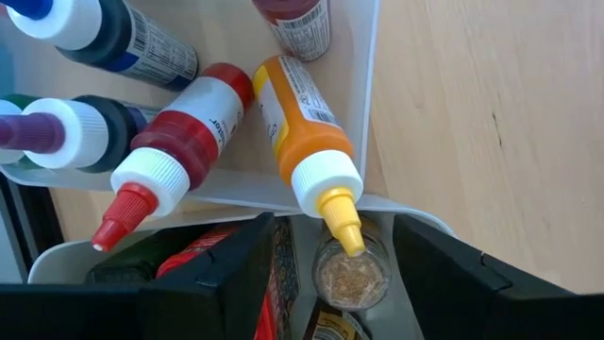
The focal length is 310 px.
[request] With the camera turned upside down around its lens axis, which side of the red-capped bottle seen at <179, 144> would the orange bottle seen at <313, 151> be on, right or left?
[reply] left
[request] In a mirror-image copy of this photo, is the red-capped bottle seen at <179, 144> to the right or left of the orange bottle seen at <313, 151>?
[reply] right
